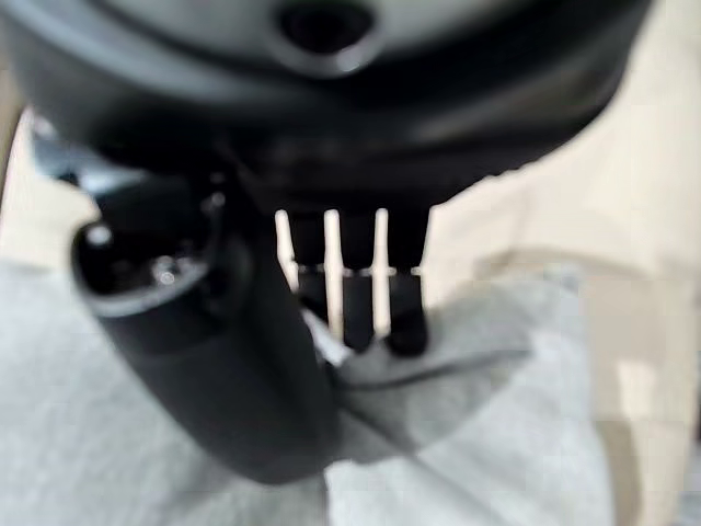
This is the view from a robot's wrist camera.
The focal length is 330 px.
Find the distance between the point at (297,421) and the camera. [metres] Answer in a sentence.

Along the camera's viewing axis, the point at (297,421) is 0.095 m out.

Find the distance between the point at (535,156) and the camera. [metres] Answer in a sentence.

Along the camera's viewing axis, the point at (535,156) is 0.069 m out.

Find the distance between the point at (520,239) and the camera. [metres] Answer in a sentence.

Along the camera's viewing axis, the point at (520,239) is 0.283 m out.

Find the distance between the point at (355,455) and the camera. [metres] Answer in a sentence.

Along the camera's viewing axis, the point at (355,455) is 0.123 m out.

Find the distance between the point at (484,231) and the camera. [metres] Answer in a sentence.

Along the camera's viewing axis, the point at (484,231) is 0.304 m out.

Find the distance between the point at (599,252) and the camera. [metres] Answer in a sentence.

Along the camera's viewing axis, the point at (599,252) is 0.253 m out.

